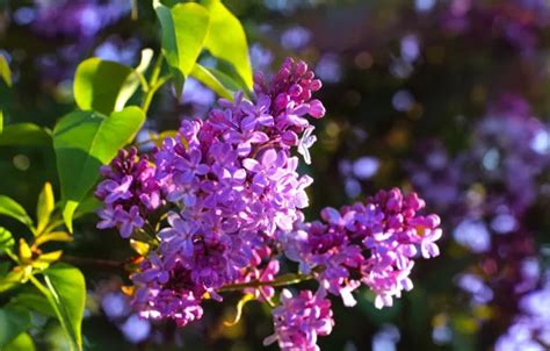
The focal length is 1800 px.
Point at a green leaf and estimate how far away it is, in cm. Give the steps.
Location: (89, 150)
Endpoints: (63, 216), (131, 106)
Size in pixels = sqrt((131 - 63)^2 + (216 - 106)^2) = 129 px
Real size ≈ 4.4 cm
Distance = focal length * real size / size in pixels = 1800 * 4.4 / 129 = 61.4 cm
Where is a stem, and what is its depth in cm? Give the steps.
Location: (267, 283)
Endpoints: (218, 289), (312, 276)
Size in pixels = sqrt((312 - 218)^2 + (289 - 276)^2) = 95 px
Real size ≈ 3.4 cm
Distance = focal length * real size / size in pixels = 1800 * 3.4 / 95 = 64.4 cm
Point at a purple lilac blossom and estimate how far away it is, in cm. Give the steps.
Location: (228, 194)
Endpoints: (158, 317), (302, 62)
Size in pixels = sqrt((302 - 158)^2 + (317 - 62)^2) = 293 px
Real size ≈ 9.7 cm
Distance = focal length * real size / size in pixels = 1800 * 9.7 / 293 = 59.6 cm
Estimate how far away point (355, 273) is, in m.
0.641
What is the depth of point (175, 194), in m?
0.597
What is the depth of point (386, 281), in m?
0.641
